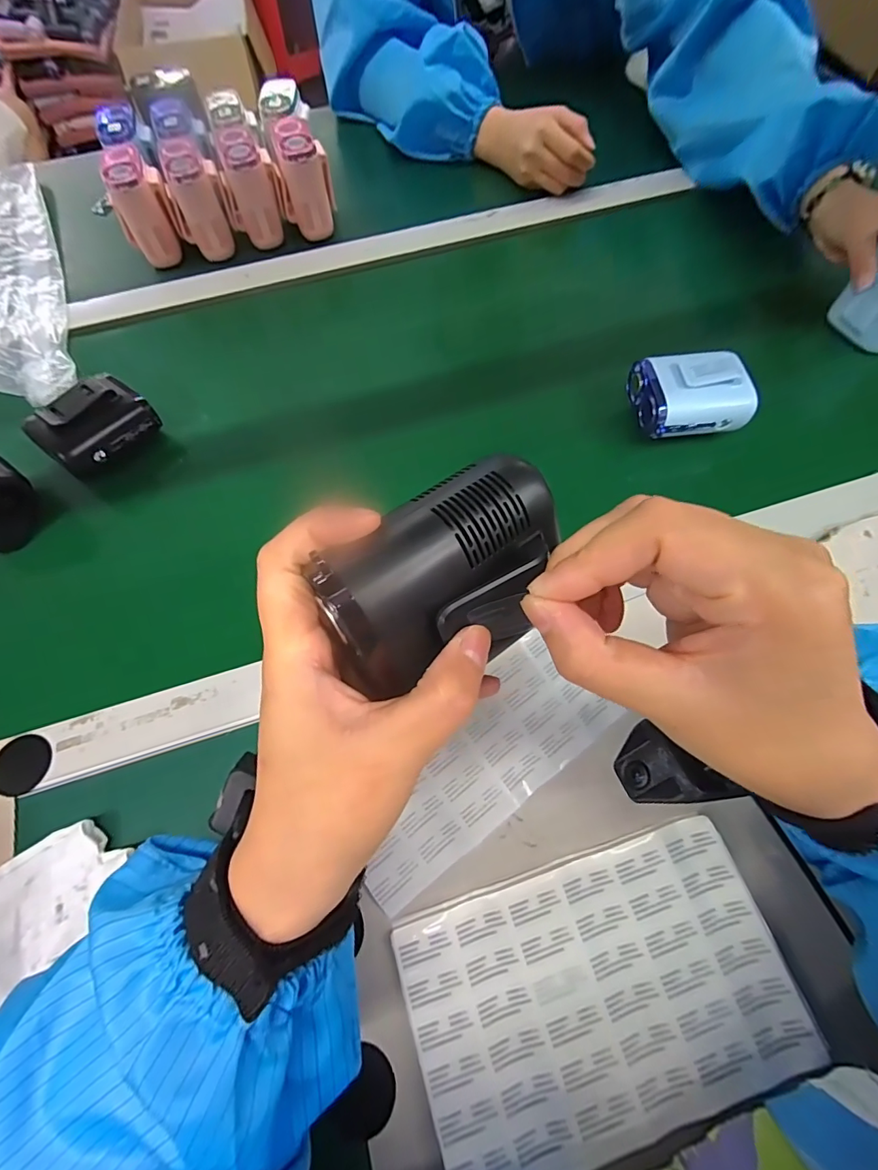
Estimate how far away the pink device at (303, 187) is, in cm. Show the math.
Endpoints: (293, 115), (316, 242)
True size: about 13.7 cm
Size in pixels = sqrt((316 - 293)^2 + (242 - 115)^2) = 129 px
Focal length: about 470 px
Distance from the camera = focal length * true size / size in pixels = 470 * 13.7 / 129 = 49.9 cm
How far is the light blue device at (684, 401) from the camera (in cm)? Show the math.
Endpoints: (628, 402), (756, 389)
True size: about 10.2 cm
Size in pixels = sqrt((756 - 628)^2 + (402 - 389)^2) = 129 px
Distance from the camera = focal length * true size / size in pixels = 470 * 10.2 / 129 = 37.2 cm
